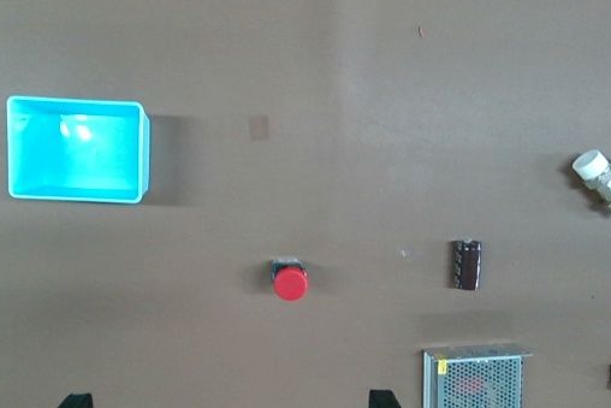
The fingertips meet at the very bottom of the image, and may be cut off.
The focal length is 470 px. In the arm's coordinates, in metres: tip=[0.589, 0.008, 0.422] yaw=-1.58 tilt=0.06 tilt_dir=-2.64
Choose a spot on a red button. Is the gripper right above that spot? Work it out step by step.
Red button: pixel (290, 279)
Going straight down, the gripper lands at: (246, 229)
Error right in the picture ≈ 0.049 m
Error up in the picture ≈ -0.049 m
Picture right, in the arm's axes = (cos(yaw), sin(yaw)) = (cos(-1.58), sin(-1.58)) = (-0.009, -1.000)
Picture up, in the arm's axes = (-sin(yaw), cos(yaw)) = (1.000, -0.009)
Move = error right × picture right + error up × picture up = 0.049 × (-0.009, -1.000) + (-0.049) × (1.000, -0.009) = (-0.049, -0.049) m
Goal = tip + move = (0.589, 0.008) + (-0.049, -0.049) = (0.540, -0.041) m
Distance to move = √((-0.049)² + (-0.049)²) = 0.069 m
Lined up (within 0.02 m)? 0.069 ≥ 0.02, so no
